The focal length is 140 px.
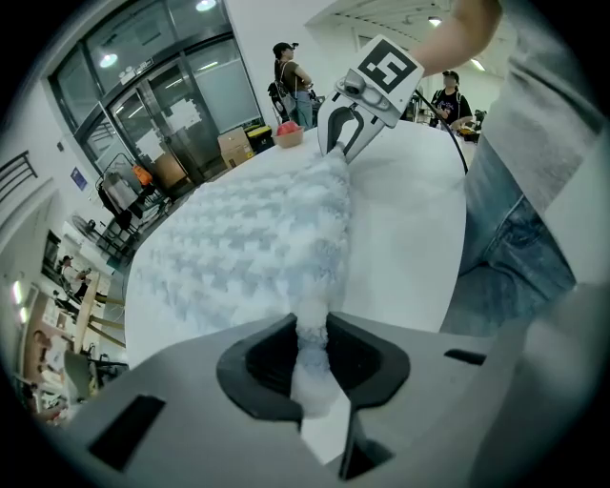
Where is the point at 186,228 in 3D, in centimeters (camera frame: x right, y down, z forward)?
(-24.8, -2.6, 24.7)

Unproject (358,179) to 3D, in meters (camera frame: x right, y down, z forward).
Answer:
(0.096, -0.114, 0.246)

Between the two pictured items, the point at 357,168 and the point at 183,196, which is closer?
the point at 357,168

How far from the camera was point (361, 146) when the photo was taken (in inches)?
7.55

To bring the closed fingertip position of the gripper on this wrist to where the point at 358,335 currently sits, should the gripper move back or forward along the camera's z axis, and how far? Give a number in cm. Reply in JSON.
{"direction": "back", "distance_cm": 4.4}

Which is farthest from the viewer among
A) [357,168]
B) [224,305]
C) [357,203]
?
[357,168]

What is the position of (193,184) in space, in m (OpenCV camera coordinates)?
(-2.516, -1.269, 2.625)

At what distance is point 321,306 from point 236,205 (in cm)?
23.2

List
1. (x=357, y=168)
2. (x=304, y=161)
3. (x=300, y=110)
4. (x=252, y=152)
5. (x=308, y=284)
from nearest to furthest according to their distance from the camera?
(x=308, y=284)
(x=357, y=168)
(x=304, y=161)
(x=300, y=110)
(x=252, y=152)

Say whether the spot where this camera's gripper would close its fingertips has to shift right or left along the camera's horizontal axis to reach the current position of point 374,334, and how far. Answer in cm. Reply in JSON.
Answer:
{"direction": "right", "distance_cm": 2.8}

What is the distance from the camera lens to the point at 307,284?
11.0 cm

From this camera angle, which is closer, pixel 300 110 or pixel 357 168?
pixel 357 168

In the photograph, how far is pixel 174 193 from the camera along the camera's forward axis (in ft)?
8.15

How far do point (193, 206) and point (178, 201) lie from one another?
3372mm

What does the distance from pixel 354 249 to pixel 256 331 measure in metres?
0.13

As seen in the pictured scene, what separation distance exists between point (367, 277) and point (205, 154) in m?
3.65

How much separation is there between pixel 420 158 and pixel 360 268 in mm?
343

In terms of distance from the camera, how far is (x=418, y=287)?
4.81 inches

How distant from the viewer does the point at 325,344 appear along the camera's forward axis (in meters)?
0.09

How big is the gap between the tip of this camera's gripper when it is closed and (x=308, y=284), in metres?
0.02

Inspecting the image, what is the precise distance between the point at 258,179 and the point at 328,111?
0.644 feet

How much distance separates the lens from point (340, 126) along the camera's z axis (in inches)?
8.20

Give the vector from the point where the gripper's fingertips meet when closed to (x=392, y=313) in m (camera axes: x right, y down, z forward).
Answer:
(0.072, 0.014, 0.005)

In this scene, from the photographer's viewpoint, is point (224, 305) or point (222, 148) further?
point (222, 148)

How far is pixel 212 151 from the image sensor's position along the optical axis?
7.964 ft

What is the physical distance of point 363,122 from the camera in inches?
6.67

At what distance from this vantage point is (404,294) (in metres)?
0.12
